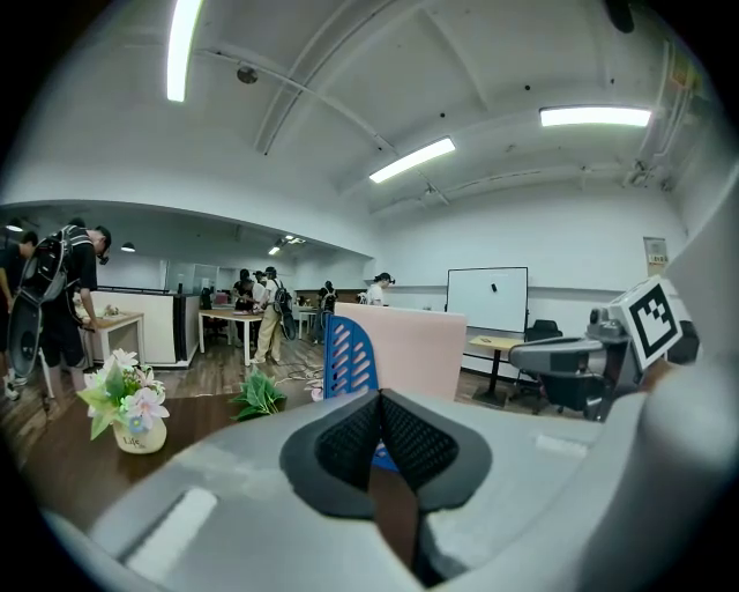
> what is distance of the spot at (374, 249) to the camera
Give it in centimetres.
Somewhere near 369.1 centimetres.
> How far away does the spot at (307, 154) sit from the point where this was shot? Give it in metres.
Maybe 2.176 metres.
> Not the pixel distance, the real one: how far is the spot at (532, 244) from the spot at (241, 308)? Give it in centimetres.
Somewhere around 477.0 centimetres.
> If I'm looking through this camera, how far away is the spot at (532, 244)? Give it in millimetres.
I'd estimate 1885 millimetres.
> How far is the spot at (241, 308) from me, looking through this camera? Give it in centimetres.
It's roughly 269.3 centimetres from the lens.
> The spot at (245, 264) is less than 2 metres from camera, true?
no
